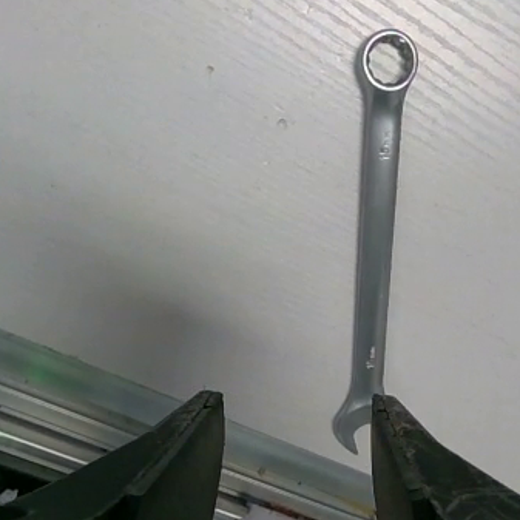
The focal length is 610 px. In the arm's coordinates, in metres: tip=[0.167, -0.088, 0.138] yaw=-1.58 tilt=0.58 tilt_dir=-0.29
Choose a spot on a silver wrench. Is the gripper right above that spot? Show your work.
Silver wrench: pixel (384, 96)
Going straight down, the gripper lands at: (255, 282)
Gap right in the picture ≈ 0.053 m
Gap up in the picture ≈ 0.077 m
Picture right, in the arm's axes = (cos(yaw), sin(yaw)) = (cos(-1.58), sin(-1.58)) = (-0.009, -1.000)
Picture up, in the arm's axes = (-sin(yaw), cos(yaw)) = (1.000, -0.009)
Move = gap right × picture right + gap up × picture up = 0.053 × (-0.009, -1.000) + 0.077 × (1.000, -0.009) = (0.077, -0.054) m
New position = tip + move = (0.167, -0.088) + (0.077, -0.054) = (0.244, -0.142) m
Length of the move = √(0.077² + (-0.054)²) = 0.094 m
Lined up (within 0.02 m)? 0.094 ≥ 0.02, so no
